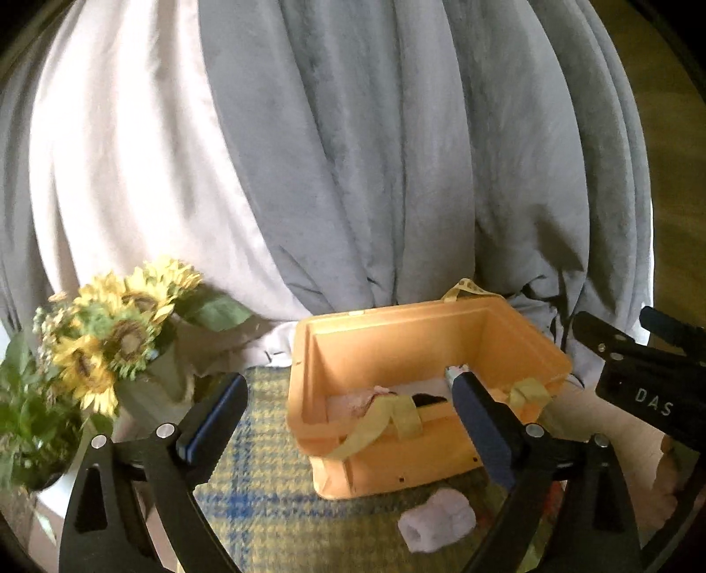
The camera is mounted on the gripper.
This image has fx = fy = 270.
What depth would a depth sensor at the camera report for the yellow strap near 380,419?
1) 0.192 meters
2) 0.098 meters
1) 0.192 meters
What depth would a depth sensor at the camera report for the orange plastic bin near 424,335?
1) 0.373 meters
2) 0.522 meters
1) 0.373 meters
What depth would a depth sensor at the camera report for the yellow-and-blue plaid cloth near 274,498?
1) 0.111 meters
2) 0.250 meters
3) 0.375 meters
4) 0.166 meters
2) 0.250 meters
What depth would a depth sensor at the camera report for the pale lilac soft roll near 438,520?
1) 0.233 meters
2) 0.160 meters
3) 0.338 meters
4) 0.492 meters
2) 0.160 meters
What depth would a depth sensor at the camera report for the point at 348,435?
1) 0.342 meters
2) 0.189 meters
2) 0.189 meters
